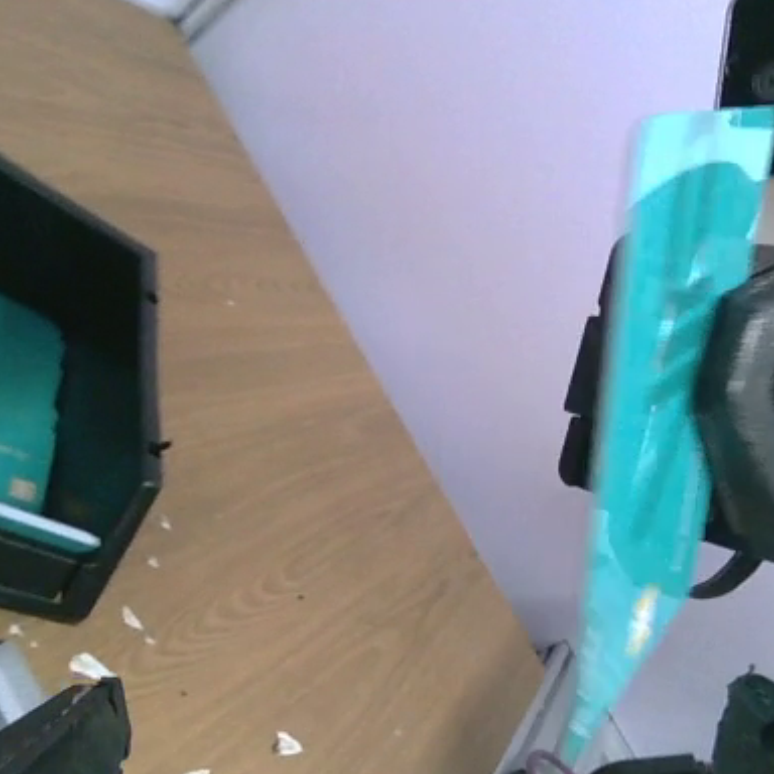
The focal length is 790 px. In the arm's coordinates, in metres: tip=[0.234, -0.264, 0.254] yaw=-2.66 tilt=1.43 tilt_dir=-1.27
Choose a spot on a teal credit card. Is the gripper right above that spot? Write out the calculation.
Teal credit card: pixel (712, 184)
Going straight down, the gripper lands: left of the picture
Error right in the picture ≈ -0.016 m, after correcting for the viewing angle (in raw pixels, the point is right of the landing spot)
Error up in the picture ≈ 0.045 m
Picture right, in the arm's axes = (cos(yaw), sin(yaw)) = (cos(-2.66), sin(-2.66)) = (-0.886, -0.463)
Picture up, in the arm's axes = (-sin(yaw), cos(yaw)) = (0.463, -0.886)
Move = error right × picture right + error up × picture up = -0.016 × (-0.886, -0.463) + 0.045 × (0.463, -0.886) = (0.035, -0.032) m
New position = tip + move = (0.234, -0.264) + (0.035, -0.032) = (0.269, -0.296) m
Distance to move = √(0.035² + (-0.032)²) = 0.047 m
Lined up (within 0.02 m)? 0.047 ≥ 0.02, so no
